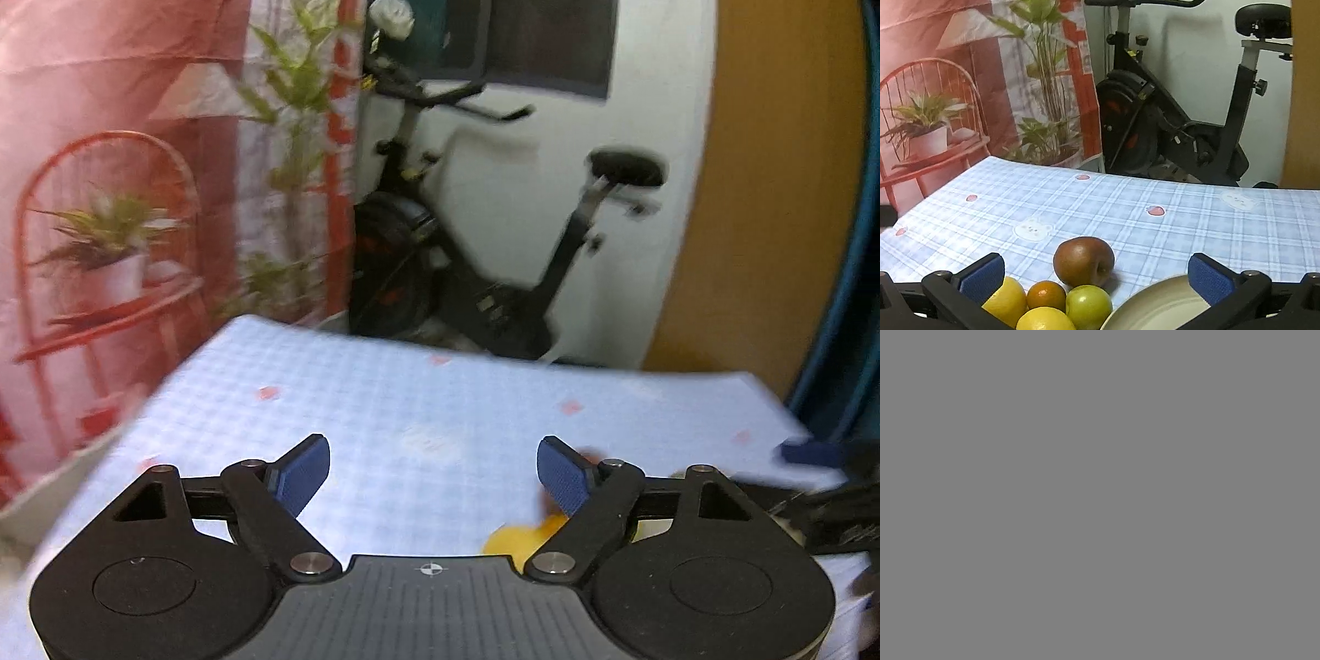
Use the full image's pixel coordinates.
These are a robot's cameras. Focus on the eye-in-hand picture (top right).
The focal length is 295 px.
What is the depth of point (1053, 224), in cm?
43.1
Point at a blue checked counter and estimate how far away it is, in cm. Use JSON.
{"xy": [1214, 223], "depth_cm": 37.9}
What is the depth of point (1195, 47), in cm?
115.0
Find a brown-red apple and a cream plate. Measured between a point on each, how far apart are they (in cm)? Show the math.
Brown-red apple: at (1084, 266), depth ~ 28.4 cm
Cream plate: at (1155, 311), depth ~ 26.2 cm
Offset across the image ~ 8.1 cm
Depth offset = 28.4 - 26.2 = 2.2 cm
Distance = sqrt(offset across the image**2 + depth offset**2) = sqrt(8.1**2 + 2.2**2) = 8.4 cm
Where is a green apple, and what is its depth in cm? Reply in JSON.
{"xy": [1089, 307], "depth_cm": 24.8}
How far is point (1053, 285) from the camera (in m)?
0.276
